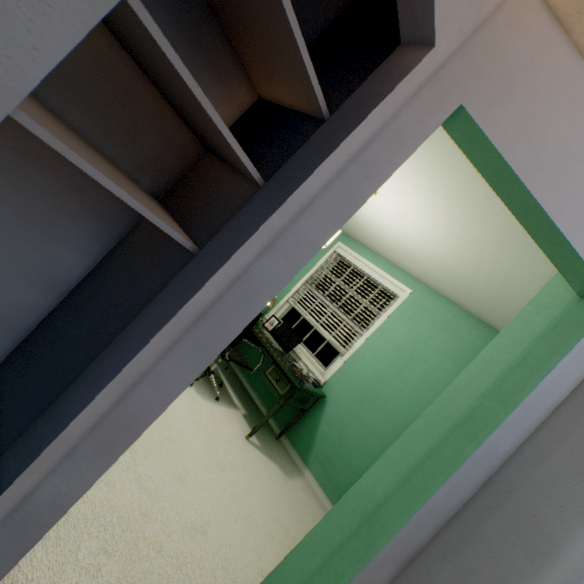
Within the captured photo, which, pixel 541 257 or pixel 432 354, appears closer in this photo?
pixel 541 257

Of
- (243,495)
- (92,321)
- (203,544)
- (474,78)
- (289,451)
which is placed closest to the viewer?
(474,78)

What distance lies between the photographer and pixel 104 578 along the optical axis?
1.15 m

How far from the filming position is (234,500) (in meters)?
2.05

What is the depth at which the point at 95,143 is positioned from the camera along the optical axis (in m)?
0.97

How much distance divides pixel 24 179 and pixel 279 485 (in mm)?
2810

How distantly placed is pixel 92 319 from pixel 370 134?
1.12 metres

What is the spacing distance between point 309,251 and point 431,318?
2855 mm

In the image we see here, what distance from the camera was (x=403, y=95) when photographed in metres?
0.86

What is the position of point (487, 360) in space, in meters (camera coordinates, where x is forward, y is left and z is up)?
(1.43, -0.96, -0.34)

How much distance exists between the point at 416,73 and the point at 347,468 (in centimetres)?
329

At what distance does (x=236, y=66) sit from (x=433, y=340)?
305 centimetres

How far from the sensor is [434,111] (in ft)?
2.93

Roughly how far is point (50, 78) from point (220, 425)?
260 centimetres

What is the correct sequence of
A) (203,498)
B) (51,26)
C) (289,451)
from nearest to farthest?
(51,26), (203,498), (289,451)

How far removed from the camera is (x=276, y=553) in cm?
195

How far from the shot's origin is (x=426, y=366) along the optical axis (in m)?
3.10

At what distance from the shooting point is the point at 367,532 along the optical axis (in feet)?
3.68

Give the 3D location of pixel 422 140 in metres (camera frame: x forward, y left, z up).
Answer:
(0.90, -0.40, 0.47)

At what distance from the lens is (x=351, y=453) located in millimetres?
3061

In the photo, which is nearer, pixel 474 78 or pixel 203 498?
pixel 474 78

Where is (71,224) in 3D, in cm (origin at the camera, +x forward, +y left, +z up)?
(106, 80, 24)

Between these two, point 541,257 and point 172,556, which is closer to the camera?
point 172,556
